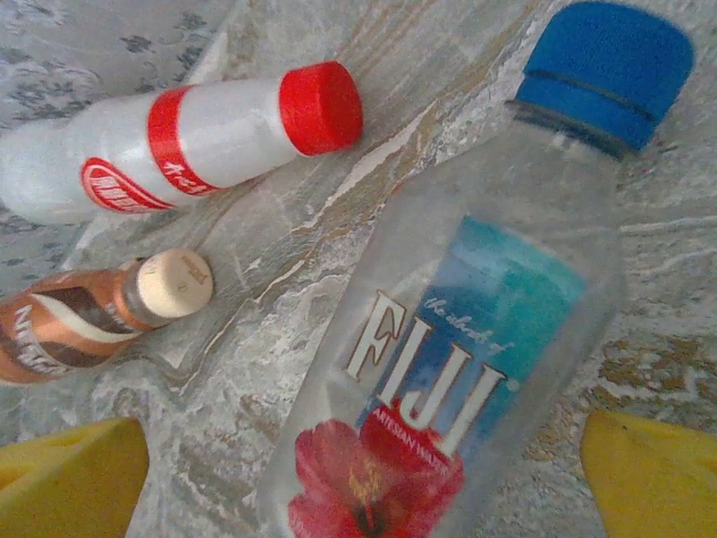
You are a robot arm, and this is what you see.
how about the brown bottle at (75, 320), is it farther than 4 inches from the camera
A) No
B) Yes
B
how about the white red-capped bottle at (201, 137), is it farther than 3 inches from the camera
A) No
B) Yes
B
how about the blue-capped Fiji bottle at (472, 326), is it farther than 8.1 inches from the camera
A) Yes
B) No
B
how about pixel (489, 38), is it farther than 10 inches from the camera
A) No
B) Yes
A
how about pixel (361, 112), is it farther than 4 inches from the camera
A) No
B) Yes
B
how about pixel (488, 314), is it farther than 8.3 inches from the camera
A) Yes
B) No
B
